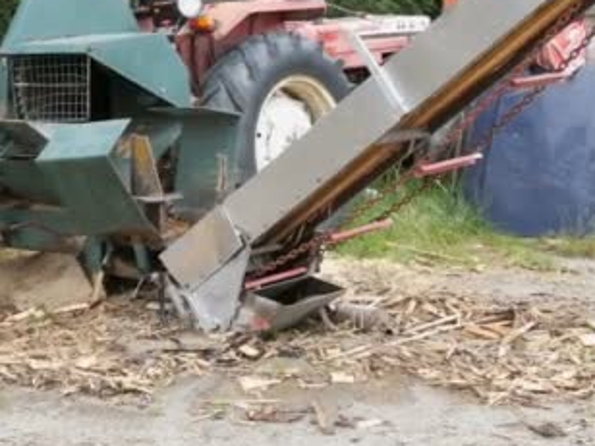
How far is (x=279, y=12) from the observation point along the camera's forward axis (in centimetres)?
823

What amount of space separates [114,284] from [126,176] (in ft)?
2.60

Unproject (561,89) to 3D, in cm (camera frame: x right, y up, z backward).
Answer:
(179, 91, -890)

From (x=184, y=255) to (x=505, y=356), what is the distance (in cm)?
149

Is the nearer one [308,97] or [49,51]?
[49,51]

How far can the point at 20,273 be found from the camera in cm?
670

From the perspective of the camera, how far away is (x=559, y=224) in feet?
28.8

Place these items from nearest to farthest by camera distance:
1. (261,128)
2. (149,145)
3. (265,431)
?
1. (265,431)
2. (149,145)
3. (261,128)

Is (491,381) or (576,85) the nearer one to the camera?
(491,381)

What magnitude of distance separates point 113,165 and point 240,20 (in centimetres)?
245

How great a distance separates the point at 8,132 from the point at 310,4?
2.97m

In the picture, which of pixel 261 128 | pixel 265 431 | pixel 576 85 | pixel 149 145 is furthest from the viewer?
pixel 576 85

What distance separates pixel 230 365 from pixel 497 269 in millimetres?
2522

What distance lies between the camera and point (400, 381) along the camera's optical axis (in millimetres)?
5328

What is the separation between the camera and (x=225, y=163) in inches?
260

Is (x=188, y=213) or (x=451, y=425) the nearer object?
(x=451, y=425)

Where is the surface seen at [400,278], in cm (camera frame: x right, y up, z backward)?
(56, -31, -714)

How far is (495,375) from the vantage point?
17.6 ft

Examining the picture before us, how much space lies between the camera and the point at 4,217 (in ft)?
21.2

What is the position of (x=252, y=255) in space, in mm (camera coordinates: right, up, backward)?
(-208, -150, -5921)

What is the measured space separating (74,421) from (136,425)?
0.24m

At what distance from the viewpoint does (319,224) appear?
6113 millimetres

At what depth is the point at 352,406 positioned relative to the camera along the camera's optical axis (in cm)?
503
